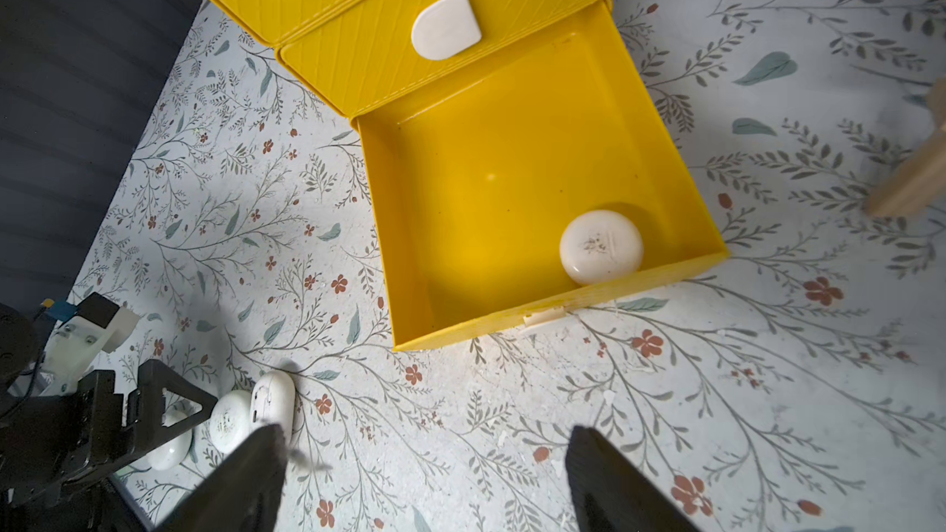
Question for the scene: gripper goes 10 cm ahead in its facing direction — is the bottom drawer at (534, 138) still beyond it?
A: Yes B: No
A
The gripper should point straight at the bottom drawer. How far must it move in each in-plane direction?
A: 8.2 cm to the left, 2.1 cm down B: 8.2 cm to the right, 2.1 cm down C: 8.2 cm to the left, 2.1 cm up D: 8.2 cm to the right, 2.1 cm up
D
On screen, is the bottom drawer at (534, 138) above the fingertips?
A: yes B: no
A
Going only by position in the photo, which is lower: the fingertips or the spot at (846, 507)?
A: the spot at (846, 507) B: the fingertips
A
